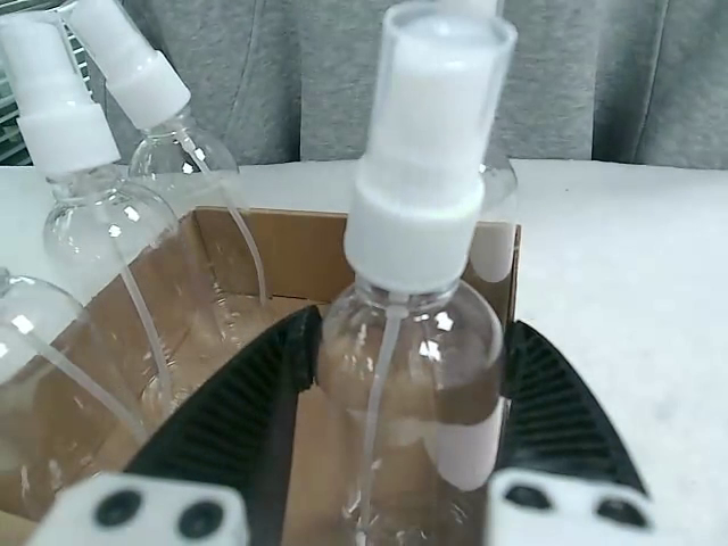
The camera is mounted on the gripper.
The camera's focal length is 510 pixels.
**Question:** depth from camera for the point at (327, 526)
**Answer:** 18.7 centimeters

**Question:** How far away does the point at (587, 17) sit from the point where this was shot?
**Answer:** 31.1 centimeters

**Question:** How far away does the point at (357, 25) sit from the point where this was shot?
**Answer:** 33.8 centimeters

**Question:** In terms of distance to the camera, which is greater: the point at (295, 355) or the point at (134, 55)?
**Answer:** the point at (134, 55)

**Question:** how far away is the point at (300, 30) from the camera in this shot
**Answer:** 34.9 centimeters

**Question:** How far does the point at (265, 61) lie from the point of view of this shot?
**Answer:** 37.7 centimeters

